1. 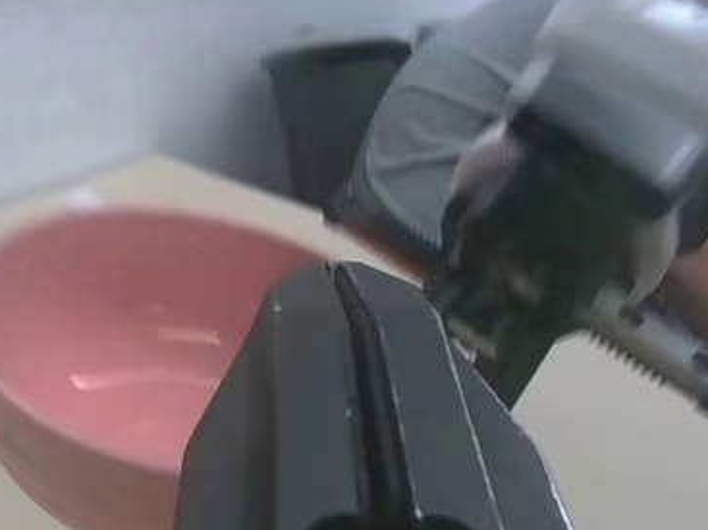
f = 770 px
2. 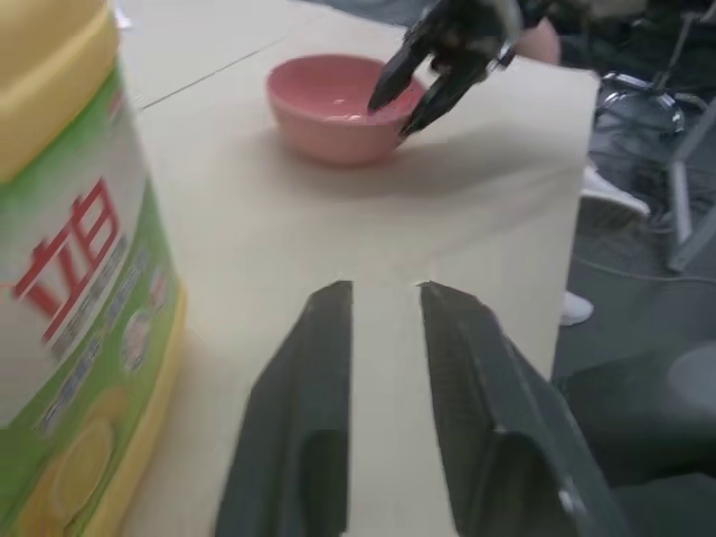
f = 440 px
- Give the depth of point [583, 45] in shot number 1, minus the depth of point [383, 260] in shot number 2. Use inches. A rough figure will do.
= -6
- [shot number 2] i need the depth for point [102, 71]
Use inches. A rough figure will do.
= 5
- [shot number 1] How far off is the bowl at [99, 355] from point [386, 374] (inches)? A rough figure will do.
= 7
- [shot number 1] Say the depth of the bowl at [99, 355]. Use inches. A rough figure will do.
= 9
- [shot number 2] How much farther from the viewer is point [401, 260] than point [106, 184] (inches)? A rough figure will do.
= 7
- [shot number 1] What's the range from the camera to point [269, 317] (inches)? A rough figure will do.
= 3
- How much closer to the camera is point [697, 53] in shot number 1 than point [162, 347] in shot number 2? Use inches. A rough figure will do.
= 1
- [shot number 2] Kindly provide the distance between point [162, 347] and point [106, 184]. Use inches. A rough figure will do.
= 3
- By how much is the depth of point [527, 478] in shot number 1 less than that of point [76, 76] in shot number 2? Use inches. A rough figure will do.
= 2
